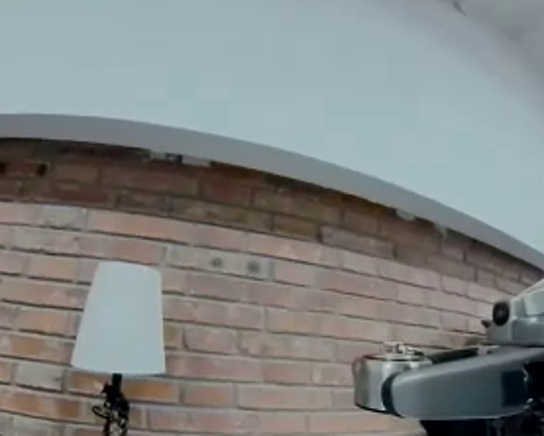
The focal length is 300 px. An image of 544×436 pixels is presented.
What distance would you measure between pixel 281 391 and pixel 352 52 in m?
0.951

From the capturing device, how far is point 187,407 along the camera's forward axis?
0.515 meters

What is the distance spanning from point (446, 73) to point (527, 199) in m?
0.534

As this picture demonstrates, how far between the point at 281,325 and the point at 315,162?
0.380m

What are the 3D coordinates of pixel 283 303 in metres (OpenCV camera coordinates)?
(0.029, 0.197, 0.674)

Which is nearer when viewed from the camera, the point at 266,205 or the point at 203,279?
the point at 203,279

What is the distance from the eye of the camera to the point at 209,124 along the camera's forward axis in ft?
2.078

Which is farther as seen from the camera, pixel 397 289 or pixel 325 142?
pixel 397 289

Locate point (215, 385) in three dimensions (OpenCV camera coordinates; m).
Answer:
(-0.123, 0.352, 0.550)

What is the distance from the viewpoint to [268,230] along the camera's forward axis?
0.736 metres

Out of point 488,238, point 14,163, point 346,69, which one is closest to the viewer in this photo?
point 14,163

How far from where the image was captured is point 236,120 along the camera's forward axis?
65.6cm

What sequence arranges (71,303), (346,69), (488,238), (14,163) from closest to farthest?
(71,303) < (14,163) < (346,69) < (488,238)

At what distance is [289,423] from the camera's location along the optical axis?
0.559 meters

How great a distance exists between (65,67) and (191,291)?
0.594 meters

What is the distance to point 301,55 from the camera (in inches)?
31.37

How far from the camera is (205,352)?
1.888 ft

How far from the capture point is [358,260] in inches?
30.88

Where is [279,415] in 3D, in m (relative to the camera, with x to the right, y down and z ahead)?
(0.022, 0.437, 0.561)

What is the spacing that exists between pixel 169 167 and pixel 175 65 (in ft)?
0.781

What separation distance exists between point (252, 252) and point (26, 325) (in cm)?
53.6

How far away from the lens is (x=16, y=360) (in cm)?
45.1

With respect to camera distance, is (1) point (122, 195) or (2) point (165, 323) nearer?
(2) point (165, 323)
